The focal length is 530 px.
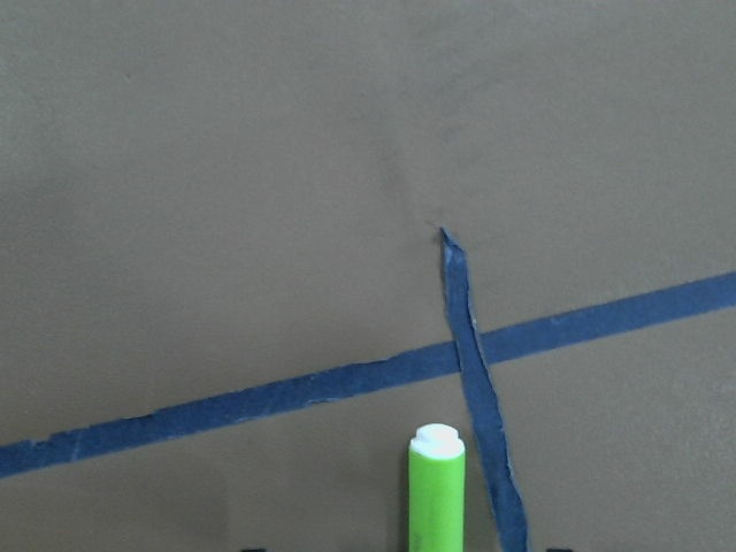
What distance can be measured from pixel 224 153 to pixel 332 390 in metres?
0.079

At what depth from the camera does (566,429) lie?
0.535ft

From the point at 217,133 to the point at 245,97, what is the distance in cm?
1.4

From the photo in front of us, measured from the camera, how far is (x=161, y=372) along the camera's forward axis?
0.543ft

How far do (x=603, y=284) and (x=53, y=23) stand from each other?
0.605 feet

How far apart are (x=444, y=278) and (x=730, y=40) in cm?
11.0

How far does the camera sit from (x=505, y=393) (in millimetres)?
163

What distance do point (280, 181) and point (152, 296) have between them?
0.053 m

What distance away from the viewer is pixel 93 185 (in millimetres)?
164

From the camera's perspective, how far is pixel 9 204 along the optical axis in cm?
16.4

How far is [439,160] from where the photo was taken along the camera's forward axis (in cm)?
16.1

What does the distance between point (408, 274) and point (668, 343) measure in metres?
0.081

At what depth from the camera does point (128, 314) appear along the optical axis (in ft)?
0.541

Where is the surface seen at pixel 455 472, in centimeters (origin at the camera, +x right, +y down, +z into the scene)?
(2.5, 5.5, 15.3)

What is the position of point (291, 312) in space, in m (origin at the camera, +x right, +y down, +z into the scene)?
(-0.024, 0.010, 0.164)

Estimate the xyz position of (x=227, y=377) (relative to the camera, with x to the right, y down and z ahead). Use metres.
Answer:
(-0.044, 0.030, 0.165)

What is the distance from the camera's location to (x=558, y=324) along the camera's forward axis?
0.530 ft

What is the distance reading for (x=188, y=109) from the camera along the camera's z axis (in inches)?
6.37
